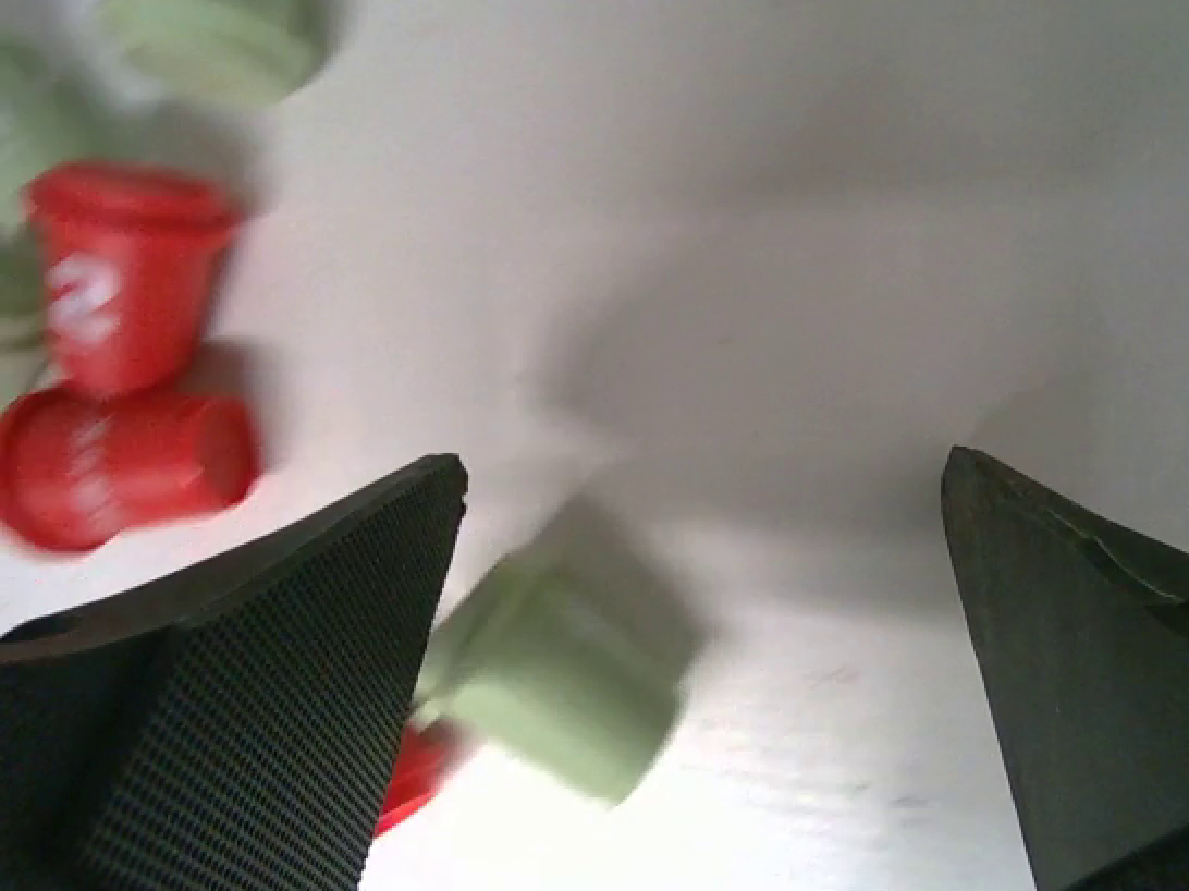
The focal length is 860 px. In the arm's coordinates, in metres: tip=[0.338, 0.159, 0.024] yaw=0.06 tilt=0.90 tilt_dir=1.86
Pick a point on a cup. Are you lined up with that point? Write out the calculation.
Cup: pixel (94, 469)
Going straight down, the gripper lands at: (695, 469)
Offset right in the picture: about -0.114 m
Offset up in the picture: about 0.000 m
Picture right, in the arm's axes = (cos(yaw), sin(yaw)) = (cos(0.06), sin(0.06)) = (0.998, 0.060)
Picture up, in the arm's axes = (-sin(yaw), cos(yaw)) = (-0.060, 0.998)
Move = offset right * picture right + offset up * picture up = -0.114 * (0.998, 0.060) + 0.000 * (-0.060, 0.998) = (-0.114, -0.007) m
New position = tip + move = (0.338, 0.159) + (-0.114, -0.007) = (0.224, 0.152) m
Length of the move = sqrt((-0.114)^2 + (-0.007)^2) = 0.114 m
Lined up (within 0.02 m)? 0.114 >= 0.02, so no
